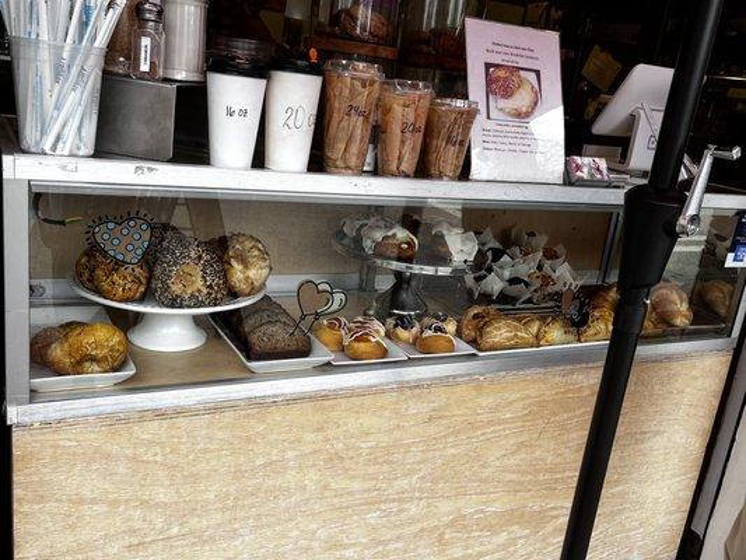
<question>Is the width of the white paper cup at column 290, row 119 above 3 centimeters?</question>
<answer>Yes.</answer>
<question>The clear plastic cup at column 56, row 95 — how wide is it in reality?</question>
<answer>12 centimeters.</answer>
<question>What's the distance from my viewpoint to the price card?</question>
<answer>196 centimeters.</answer>
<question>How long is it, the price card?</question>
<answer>28 centimeters.</answer>
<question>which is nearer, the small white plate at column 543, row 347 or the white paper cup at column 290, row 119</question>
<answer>The white paper cup.</answer>
